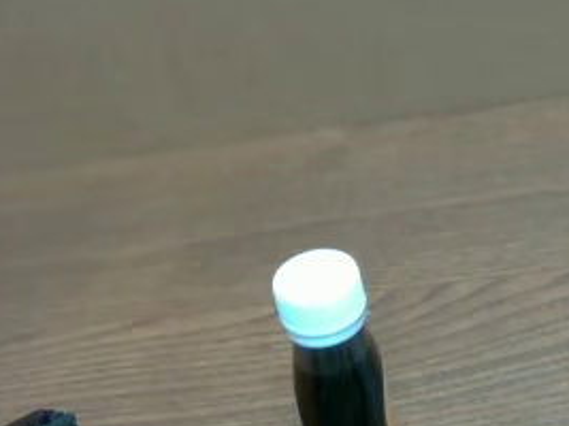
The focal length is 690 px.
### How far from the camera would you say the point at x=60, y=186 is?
25.0 inches

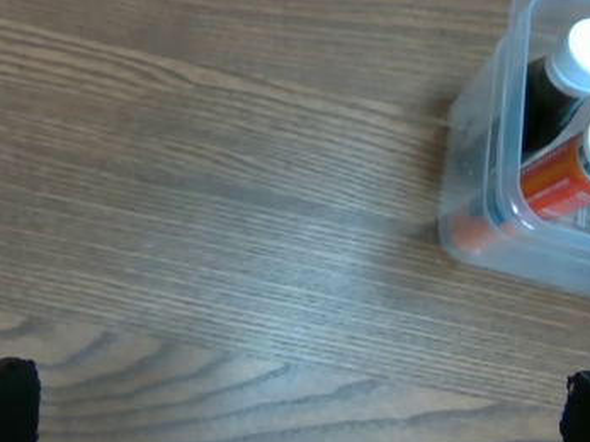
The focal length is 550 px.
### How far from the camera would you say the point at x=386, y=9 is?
14.3 inches

